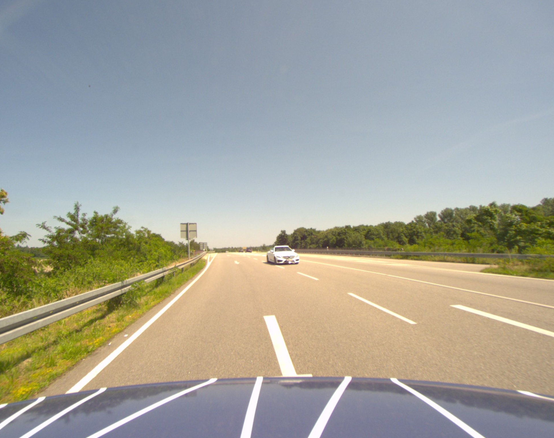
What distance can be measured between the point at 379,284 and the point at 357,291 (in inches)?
72.2

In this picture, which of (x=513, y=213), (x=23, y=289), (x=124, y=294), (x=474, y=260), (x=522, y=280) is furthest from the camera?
(x=513, y=213)

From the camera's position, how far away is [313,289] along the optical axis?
29.9ft

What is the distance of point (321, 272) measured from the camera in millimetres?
14065

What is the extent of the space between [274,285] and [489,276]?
9.13 meters

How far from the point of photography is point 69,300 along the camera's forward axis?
7131mm

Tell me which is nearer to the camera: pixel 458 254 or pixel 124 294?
pixel 124 294

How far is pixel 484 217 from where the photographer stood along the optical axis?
26.4m

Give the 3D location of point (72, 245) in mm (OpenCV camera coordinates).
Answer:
(-15202, 1947, 18204)

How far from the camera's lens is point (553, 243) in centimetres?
2198

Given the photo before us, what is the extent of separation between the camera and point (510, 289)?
830cm

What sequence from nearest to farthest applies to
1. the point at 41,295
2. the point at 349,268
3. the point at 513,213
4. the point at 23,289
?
the point at 23,289, the point at 41,295, the point at 349,268, the point at 513,213

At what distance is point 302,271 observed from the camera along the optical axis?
15.1m

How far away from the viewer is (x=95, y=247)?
706 inches

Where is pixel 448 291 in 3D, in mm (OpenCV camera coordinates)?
(5266, 2269, 8281)

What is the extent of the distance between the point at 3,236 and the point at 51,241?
9.86m

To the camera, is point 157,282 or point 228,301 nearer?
point 228,301

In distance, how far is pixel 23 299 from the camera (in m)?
7.25

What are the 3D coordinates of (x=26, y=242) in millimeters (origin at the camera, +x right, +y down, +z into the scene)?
(-8868, 832, 8573)

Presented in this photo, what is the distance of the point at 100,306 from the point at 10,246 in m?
6.07

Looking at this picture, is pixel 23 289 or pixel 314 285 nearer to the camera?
pixel 23 289

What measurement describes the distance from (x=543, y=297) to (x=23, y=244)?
15915mm

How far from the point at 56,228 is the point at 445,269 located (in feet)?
84.8
